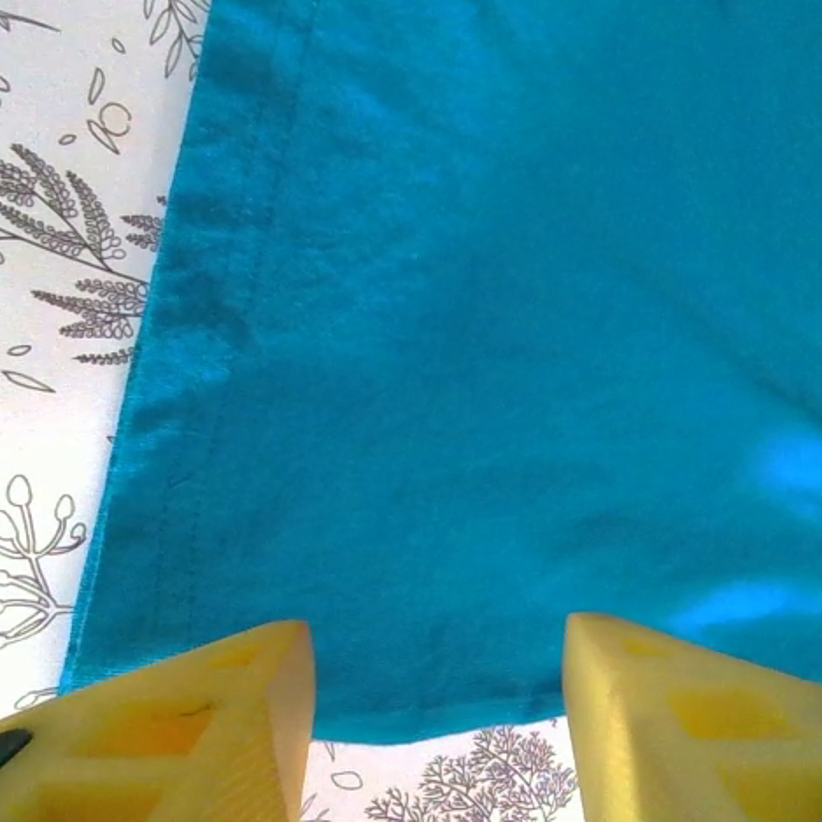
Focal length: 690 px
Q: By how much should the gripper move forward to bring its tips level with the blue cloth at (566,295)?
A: 108 mm.
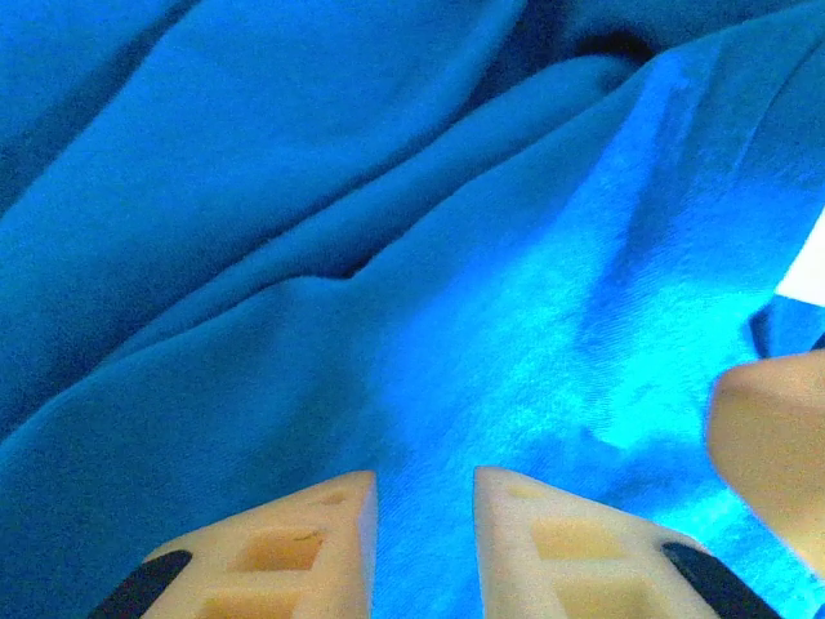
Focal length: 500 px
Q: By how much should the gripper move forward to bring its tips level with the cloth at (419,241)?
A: 23 mm.
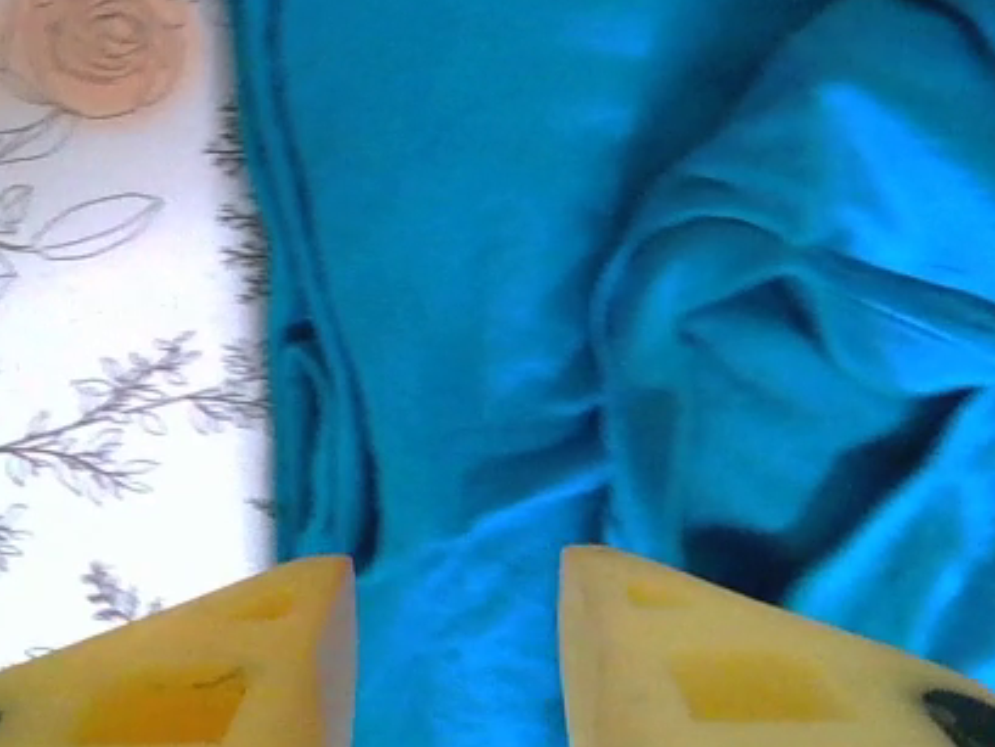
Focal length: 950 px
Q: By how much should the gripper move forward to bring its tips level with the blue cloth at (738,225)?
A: 91 mm.
